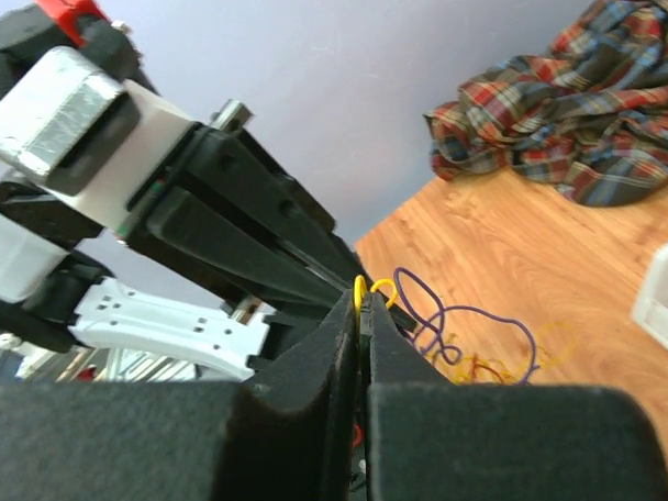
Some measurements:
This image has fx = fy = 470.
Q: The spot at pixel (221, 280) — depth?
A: 9.3 inches
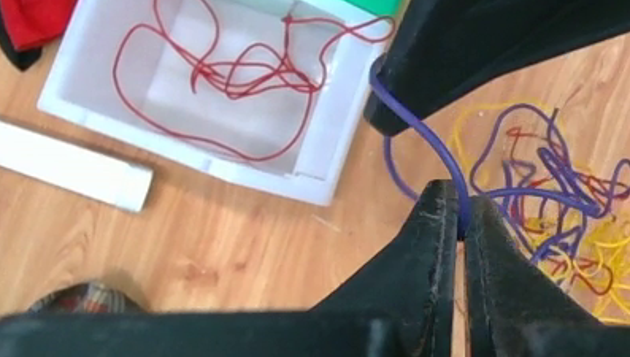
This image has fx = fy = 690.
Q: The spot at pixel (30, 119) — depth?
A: 22.0 inches
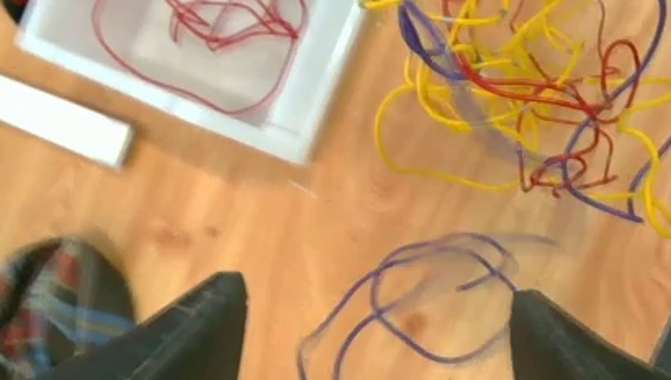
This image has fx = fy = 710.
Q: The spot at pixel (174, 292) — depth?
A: 17.7 inches
